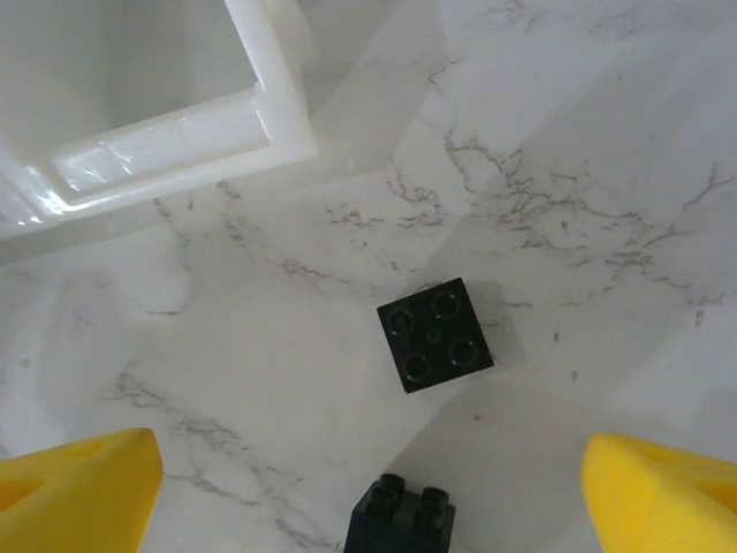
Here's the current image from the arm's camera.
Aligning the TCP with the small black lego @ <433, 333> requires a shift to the right.
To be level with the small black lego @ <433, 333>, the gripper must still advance 6.2 cm.
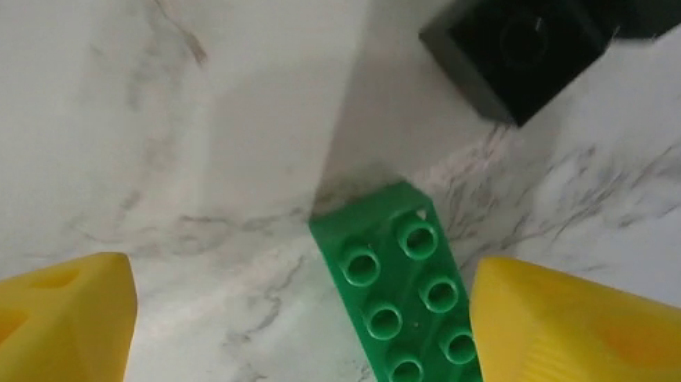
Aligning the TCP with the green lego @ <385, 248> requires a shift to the right.
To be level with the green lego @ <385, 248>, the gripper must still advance 3.5 cm.
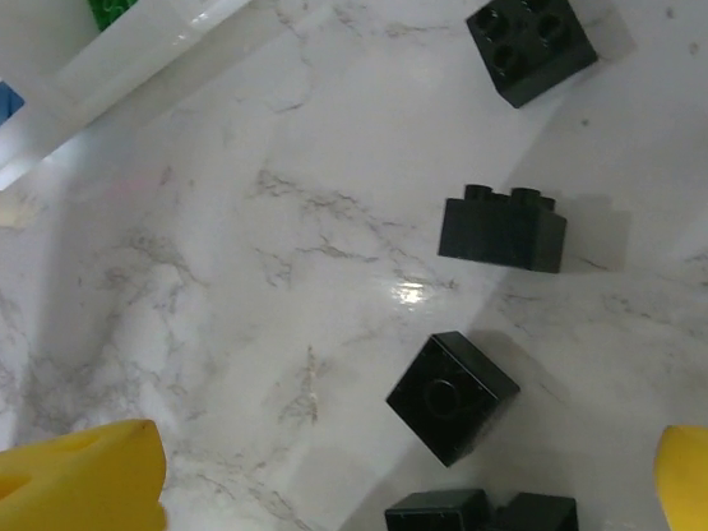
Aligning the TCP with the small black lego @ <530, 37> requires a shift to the right.
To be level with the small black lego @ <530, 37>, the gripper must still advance 10.6 cm.
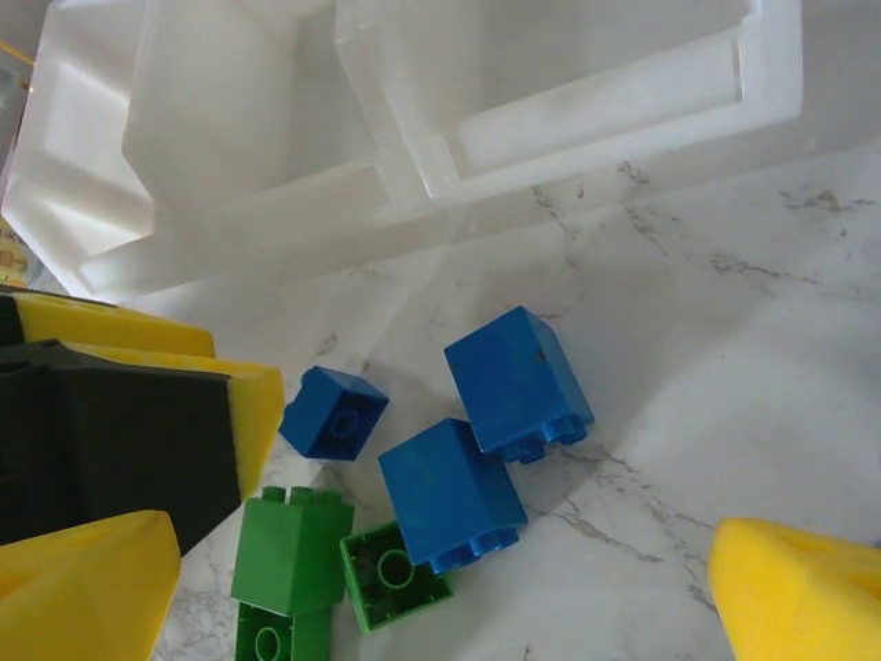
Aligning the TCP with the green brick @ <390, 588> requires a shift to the left.
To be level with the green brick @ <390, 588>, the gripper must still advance 6.3 cm.
